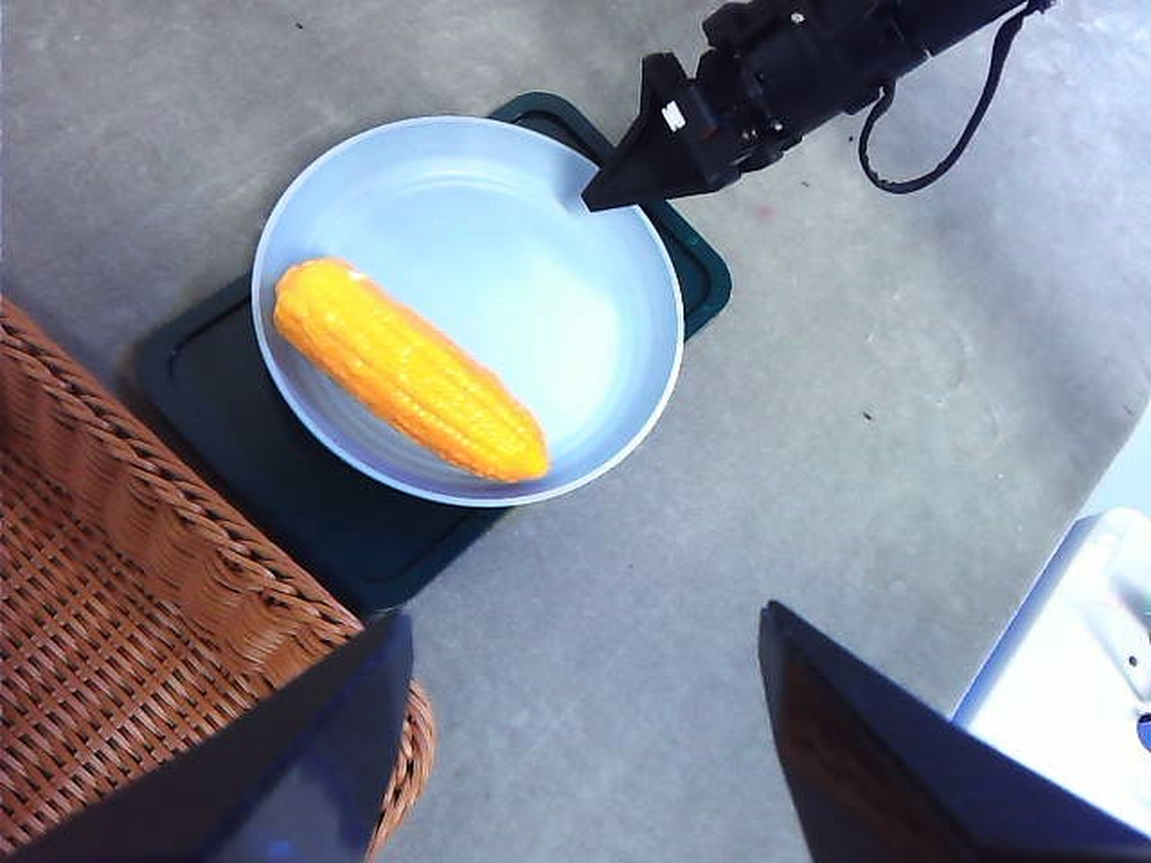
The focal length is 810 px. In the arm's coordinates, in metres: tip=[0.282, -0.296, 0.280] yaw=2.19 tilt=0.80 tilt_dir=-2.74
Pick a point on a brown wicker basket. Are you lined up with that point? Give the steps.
Brown wicker basket: pixel (153, 615)
Going straight down, the gripper lands at: (465, 736)
Offset right in the image ≈ -0.127 m
Offset up in the image ≈ 0.044 m
Image right, in the arm's axes = (cos(yaw), sin(yaw)) = (cos(2.19), sin(2.19)) = (-0.580, 0.814)
Image up, in the arm's axes = (-sin(yaw), cos(yaw)) = (-0.814, -0.580)
Move = offset right * image right + offset up * image up = -0.127 * (-0.580, 0.814) + 0.044 * (-0.814, -0.580) = (0.038, -0.129) m
New position = tip + move = (0.282, -0.296) + (0.038, -0.129) = (0.320, -0.425) m
Distance to move = sqrt(0.038^2 + (-0.129)^2) = 0.134 m
Lined up (within 0.02 m)? 0.134 >= 0.02, so no
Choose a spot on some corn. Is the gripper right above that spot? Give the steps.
Corn: pixel (378, 349)
Going straight down, the gripper lands at: (465, 736)
Offset right in the image ≈ -0.049 m
Offset up in the image ≈ 0.149 m
Image right, in the arm's axes = (cos(yaw), sin(yaw)) = (cos(2.19), sin(2.19)) = (-0.580, 0.814)
Image up, in the arm's axes = (-sin(yaw), cos(yaw)) = (-0.814, -0.580)
Move = offset right * image right + offset up * image up = -0.049 * (-0.580, 0.814) + 0.149 * (-0.814, -0.580) = (-0.093, -0.126) m
New position = tip + move = (0.282, -0.296) + (-0.093, -0.126) = (0.189, -0.422) m
Distance to move = sqrt((-0.093)^2 + (-0.126)^2) = 0.157 m
Lined up (within 0.02 m)? 0.157 >= 0.02, so no
